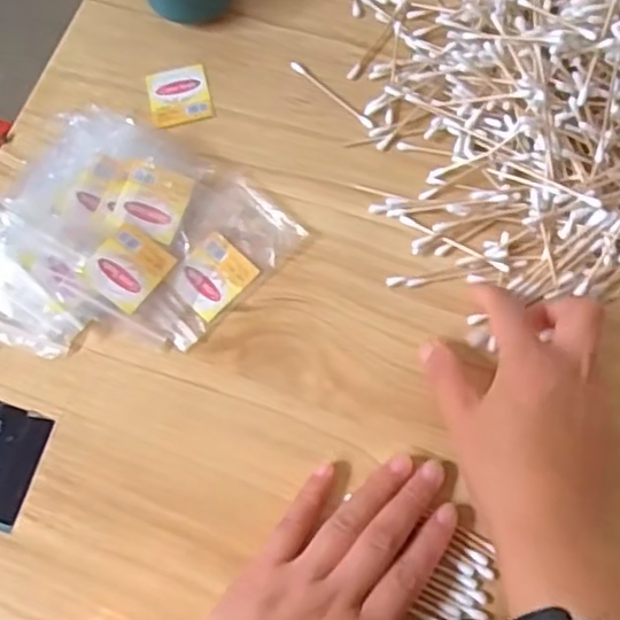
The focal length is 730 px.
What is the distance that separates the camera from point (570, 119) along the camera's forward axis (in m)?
0.411

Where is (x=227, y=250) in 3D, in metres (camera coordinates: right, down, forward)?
(-0.049, -0.036, 0.437)

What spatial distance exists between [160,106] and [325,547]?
0.288 m

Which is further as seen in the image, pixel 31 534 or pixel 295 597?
pixel 31 534

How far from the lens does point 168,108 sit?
0.468 meters

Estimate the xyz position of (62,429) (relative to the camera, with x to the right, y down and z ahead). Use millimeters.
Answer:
(-137, 65, 414)

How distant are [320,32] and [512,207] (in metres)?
0.180

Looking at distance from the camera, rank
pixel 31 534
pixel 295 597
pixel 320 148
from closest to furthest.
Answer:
pixel 295 597 → pixel 31 534 → pixel 320 148

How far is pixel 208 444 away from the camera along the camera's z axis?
0.404 meters

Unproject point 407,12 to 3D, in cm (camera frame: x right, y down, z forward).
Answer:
(6.7, -20.5, 48.1)

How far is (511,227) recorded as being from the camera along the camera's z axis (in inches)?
16.92

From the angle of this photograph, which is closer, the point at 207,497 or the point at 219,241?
the point at 207,497

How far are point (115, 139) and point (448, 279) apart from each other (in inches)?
8.61

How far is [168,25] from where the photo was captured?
489 millimetres

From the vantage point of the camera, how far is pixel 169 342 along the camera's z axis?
0.421 meters

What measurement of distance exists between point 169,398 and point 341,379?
9.7cm

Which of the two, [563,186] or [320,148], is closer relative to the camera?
[563,186]

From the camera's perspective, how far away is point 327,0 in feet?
1.605

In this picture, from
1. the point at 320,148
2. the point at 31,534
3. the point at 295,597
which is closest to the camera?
the point at 295,597

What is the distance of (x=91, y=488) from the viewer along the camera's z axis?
0.405m

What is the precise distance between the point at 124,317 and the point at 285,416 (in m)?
0.107

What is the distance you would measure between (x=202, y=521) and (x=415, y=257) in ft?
0.616

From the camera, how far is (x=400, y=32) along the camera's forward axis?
0.469 meters
